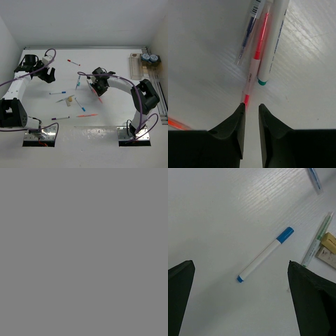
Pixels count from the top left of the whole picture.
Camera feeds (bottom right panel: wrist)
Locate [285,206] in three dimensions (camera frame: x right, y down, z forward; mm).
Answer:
(55, -74, 298)

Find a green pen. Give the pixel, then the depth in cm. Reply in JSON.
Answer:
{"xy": [316, 240], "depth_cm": 31.1}

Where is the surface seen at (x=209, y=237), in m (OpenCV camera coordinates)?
(-0.068, -0.023, 0.292)

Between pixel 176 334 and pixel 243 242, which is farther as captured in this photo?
pixel 243 242

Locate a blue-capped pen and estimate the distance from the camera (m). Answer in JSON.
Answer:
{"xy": [266, 255], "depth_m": 0.304}

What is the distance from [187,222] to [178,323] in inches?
7.75

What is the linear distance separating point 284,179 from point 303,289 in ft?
0.748

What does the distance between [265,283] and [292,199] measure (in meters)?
0.147

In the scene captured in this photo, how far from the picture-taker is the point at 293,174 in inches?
11.47

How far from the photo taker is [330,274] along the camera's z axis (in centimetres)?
32.6

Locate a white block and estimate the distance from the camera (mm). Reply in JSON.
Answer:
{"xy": [332, 260], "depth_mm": 312}

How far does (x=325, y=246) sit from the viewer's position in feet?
0.992

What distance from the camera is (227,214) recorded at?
0.289 m

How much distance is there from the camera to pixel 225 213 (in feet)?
0.948

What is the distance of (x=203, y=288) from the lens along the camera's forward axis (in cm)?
30.4

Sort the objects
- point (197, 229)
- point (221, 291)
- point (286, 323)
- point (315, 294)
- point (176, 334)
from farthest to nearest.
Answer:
point (286, 323)
point (221, 291)
point (197, 229)
point (176, 334)
point (315, 294)

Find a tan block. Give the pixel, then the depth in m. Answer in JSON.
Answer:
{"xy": [331, 243], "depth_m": 0.296}

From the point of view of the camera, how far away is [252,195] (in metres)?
0.289

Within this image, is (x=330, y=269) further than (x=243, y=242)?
Yes

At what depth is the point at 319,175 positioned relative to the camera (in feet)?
0.972

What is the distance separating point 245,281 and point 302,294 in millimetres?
203
